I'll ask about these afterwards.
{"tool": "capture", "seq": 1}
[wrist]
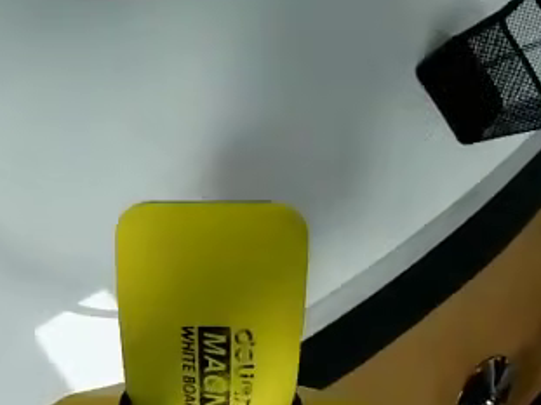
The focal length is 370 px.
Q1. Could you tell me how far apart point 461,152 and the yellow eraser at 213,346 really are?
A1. About 25 centimeters

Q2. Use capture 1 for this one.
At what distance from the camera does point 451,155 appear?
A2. About 26 centimeters

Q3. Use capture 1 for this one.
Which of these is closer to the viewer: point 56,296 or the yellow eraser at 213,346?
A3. The yellow eraser at 213,346

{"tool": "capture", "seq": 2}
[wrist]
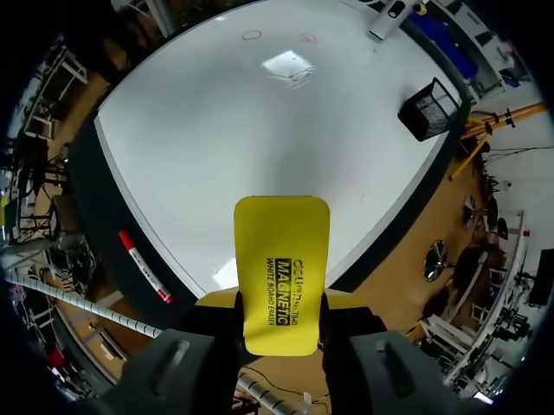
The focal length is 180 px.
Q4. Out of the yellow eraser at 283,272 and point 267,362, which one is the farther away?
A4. Point 267,362

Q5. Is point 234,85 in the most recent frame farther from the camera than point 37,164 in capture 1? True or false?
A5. True

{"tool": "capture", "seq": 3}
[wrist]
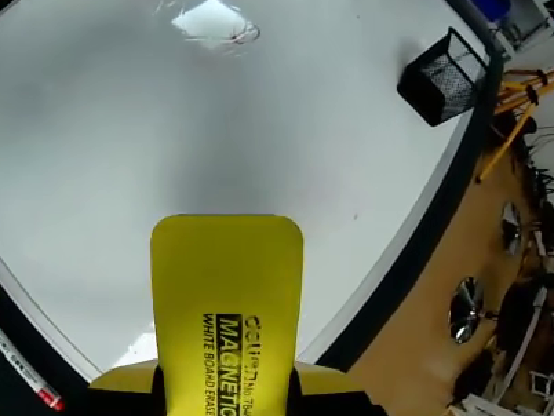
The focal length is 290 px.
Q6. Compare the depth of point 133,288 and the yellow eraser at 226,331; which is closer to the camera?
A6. The yellow eraser at 226,331

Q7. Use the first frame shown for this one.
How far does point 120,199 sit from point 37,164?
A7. About 6 centimeters

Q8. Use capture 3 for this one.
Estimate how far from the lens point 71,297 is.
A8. About 19 centimeters

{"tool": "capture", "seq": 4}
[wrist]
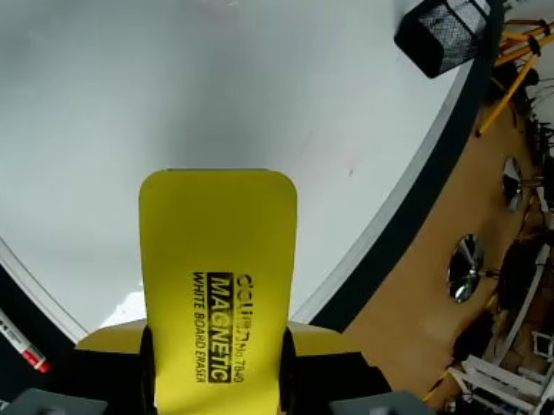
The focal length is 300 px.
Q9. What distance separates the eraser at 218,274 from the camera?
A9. About 8 centimeters

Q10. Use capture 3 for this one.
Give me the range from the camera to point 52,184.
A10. About 20 centimeters

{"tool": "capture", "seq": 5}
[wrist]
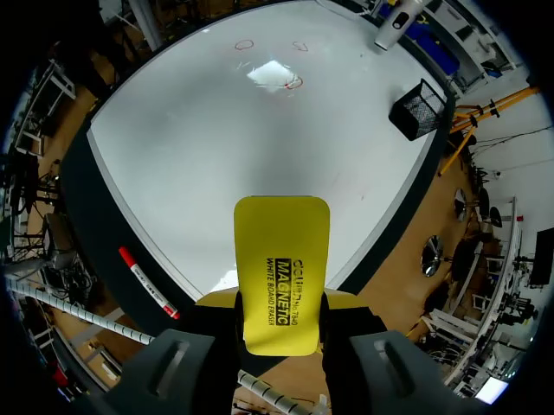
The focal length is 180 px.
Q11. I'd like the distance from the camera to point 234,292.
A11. About 9 centimeters

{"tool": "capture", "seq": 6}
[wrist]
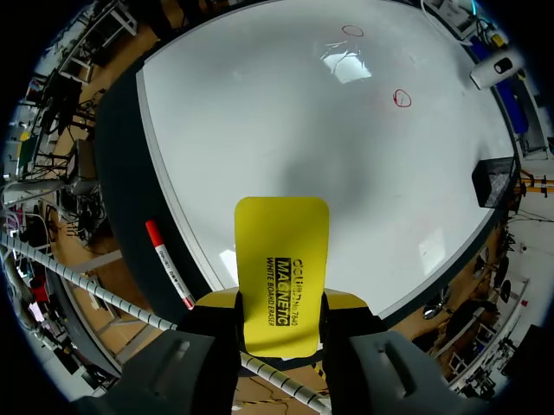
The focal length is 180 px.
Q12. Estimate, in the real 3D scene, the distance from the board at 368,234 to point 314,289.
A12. About 14 centimeters

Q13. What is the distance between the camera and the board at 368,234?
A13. About 20 centimeters

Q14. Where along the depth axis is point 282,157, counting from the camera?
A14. About 19 centimeters

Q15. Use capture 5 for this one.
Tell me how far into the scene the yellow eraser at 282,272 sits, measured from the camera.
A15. About 9 centimeters

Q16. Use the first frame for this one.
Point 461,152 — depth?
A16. About 26 centimeters

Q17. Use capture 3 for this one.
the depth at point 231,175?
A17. About 24 centimeters

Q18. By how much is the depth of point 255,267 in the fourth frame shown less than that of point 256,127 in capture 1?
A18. 13 centimeters

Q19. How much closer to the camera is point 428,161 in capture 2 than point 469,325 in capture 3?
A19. 104 centimeters

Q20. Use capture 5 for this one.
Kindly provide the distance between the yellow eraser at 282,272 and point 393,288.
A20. About 145 centimeters

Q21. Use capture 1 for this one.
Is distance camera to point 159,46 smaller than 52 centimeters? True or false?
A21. True

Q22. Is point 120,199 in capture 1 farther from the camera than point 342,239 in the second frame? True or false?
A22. False

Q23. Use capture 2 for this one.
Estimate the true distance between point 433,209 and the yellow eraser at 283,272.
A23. About 164 centimeters

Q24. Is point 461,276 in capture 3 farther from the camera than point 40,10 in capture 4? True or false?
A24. True

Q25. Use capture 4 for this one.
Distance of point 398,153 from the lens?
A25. About 30 centimeters

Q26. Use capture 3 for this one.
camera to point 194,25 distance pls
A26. About 26 centimeters

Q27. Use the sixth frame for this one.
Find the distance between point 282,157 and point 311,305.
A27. About 15 centimeters

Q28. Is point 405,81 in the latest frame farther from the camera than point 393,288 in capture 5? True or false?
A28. False

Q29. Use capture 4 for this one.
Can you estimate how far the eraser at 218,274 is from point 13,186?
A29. About 22 centimeters

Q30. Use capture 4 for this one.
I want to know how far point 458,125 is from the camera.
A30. About 34 centimeters

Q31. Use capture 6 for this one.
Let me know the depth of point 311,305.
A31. About 9 centimeters

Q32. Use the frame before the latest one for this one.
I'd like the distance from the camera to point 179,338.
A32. About 5 centimeters

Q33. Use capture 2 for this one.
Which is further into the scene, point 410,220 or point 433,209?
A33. Point 433,209

